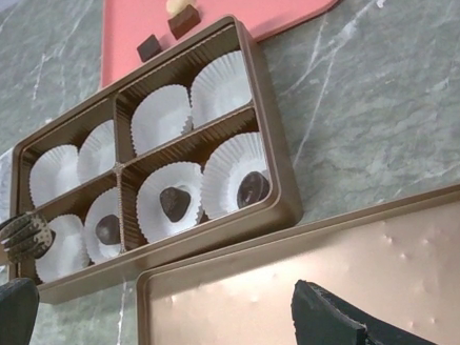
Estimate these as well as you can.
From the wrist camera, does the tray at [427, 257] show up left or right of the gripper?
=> Right.
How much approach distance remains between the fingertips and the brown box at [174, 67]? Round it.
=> About 0.35 m.
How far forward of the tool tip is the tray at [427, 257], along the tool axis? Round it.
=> About 0.12 m.
